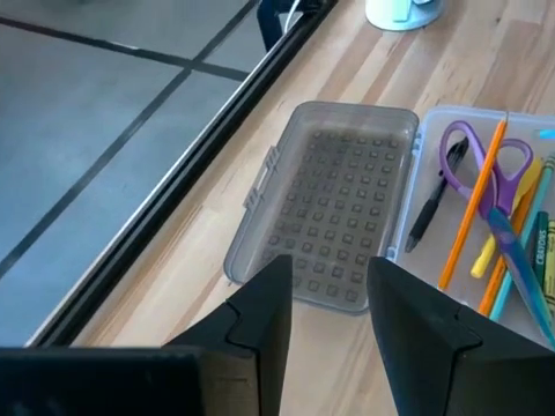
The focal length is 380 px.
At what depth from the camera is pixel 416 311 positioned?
0.07m

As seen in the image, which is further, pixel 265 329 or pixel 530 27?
pixel 530 27

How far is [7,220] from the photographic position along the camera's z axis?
5.887 feet

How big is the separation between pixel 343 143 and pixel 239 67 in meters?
1.79

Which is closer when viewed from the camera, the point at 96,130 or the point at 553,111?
the point at 553,111

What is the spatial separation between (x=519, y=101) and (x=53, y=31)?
128.23 inches

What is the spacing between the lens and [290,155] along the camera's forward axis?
400mm

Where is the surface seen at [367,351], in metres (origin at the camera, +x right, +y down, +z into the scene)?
(0.070, 0.111, 0.283)

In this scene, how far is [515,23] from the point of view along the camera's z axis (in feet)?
1.46

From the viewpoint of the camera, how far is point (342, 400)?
0.27 meters

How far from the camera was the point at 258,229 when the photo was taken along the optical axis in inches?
14.39

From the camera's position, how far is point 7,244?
171.0 cm

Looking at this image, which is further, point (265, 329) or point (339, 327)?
point (339, 327)

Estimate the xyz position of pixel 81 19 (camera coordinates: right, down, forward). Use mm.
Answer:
(-1412, -1369, 2803)

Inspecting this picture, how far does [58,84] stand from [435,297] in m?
2.76

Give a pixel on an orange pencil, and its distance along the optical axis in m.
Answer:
(474, 198), 0.299 m

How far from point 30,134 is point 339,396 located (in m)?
2.38

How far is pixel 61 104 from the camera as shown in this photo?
222.2cm
